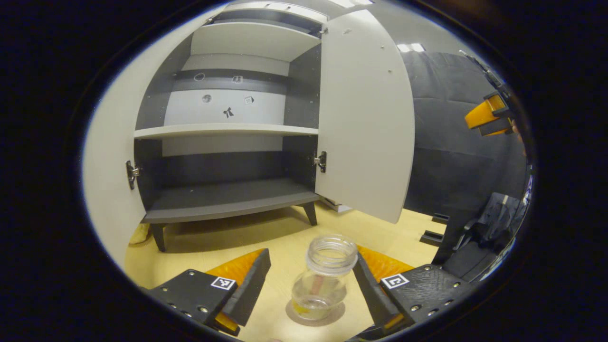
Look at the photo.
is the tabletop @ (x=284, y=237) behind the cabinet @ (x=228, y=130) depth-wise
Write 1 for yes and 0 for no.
1
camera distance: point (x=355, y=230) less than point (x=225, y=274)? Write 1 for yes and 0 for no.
0
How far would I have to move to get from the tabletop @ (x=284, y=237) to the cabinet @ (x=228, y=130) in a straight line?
About 14.7 inches.
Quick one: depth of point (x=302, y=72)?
Looks like 18.8 inches.
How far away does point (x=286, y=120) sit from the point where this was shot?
It's roughly 23.9 inches from the lens.
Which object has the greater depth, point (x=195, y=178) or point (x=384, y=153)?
Probably point (x=195, y=178).
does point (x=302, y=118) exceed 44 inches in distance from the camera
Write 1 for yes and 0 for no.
0
